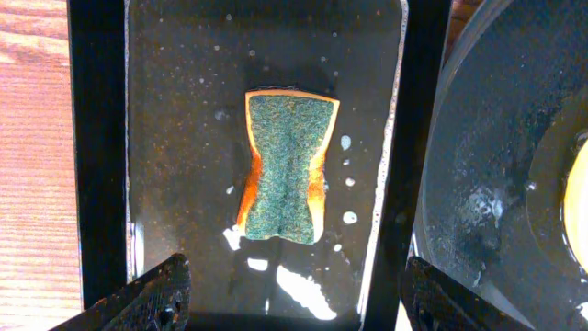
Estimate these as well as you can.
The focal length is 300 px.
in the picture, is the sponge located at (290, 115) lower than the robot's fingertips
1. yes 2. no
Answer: 2. no
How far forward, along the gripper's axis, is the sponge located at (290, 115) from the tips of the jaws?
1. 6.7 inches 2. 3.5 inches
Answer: 2. 3.5 inches
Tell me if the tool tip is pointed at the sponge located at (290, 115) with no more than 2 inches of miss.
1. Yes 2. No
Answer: 1. Yes
